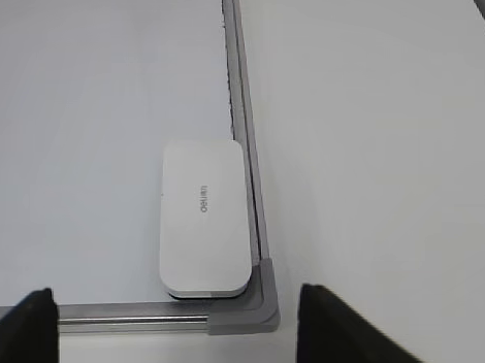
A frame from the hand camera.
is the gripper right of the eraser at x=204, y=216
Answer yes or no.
no
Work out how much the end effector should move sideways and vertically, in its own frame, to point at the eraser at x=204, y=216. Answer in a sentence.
It's 25 millimeters right and 73 millimeters down in the gripper's frame.
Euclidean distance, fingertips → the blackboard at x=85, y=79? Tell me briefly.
About 405 millimeters from the blackboard at x=85, y=79.
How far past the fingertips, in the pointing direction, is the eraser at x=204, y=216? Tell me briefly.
221 millimeters ahead.
